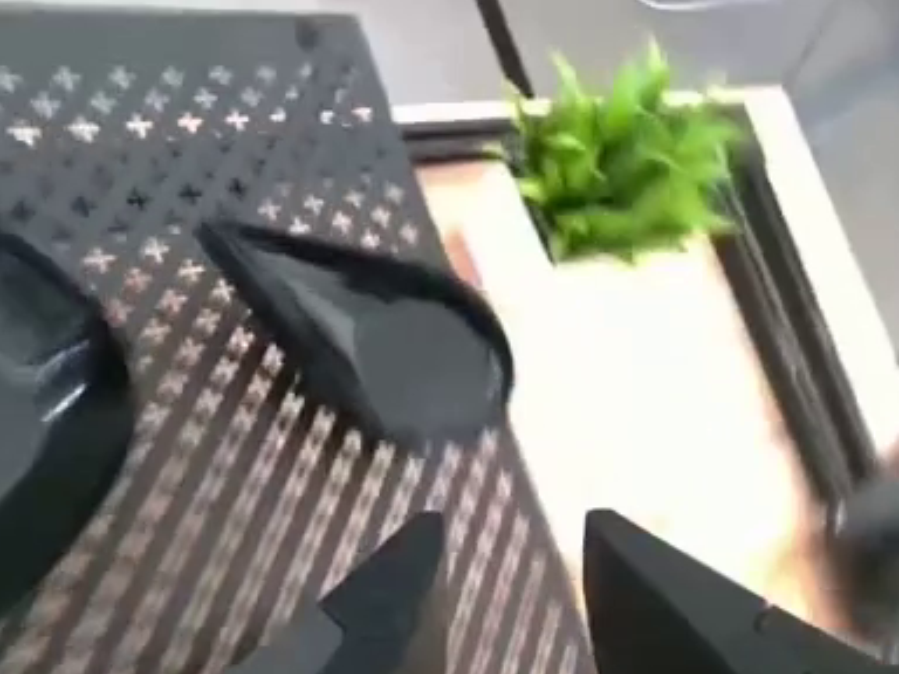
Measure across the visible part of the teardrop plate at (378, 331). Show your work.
Actual size: about 4.4 cm
Opposite edges: (331, 403), (369, 250)
Size in the image = sqrt((369 - 331)^2 + (403 - 250)^2) = 158 px
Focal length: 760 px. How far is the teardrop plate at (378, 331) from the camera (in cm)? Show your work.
Depth = focal length * actual size / size in the image = 760 * 4.4 / 158 = 21.2 cm
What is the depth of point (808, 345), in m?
0.587
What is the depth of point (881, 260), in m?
2.372
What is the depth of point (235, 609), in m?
0.206
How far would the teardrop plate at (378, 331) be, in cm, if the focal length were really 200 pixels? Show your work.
Depth = focal length * actual size / size in the image = 200 * 4.4 / 158 = 5.6 cm
